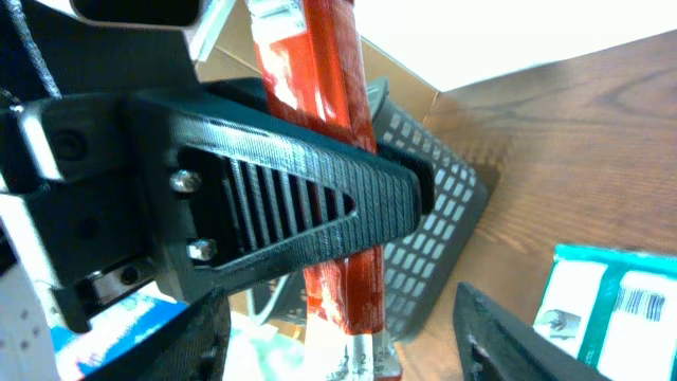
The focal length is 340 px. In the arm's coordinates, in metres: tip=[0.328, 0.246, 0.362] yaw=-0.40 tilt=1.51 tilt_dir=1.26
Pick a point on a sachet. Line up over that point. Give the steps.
Sachet: pixel (345, 288)
Spot straight below the gripper: (358, 325)
Offset right in the image ≈ 0.004 m
Offset up in the image ≈ 0.006 m
Image right, in the arm's axes = (cos(yaw), sin(yaw)) = (cos(-0.40), sin(-0.40)) = (0.921, -0.389)
Image up, in the arm's axes = (-sin(yaw), cos(yaw)) = (0.389, 0.921)
Move = offset right · image right + offset up · image up = 0.004 · (0.921, -0.389) + 0.006 · (0.389, 0.921) = (0.006, 0.004) m
Goal = tip + move = (0.328, 0.246) + (0.006, 0.004) = (0.334, 0.250) m
Distance to move = √(0.006² + 0.004²) = 0.007 m
Lined up before moving (within 0.02 m)? 0.007 < 0.02, so yes
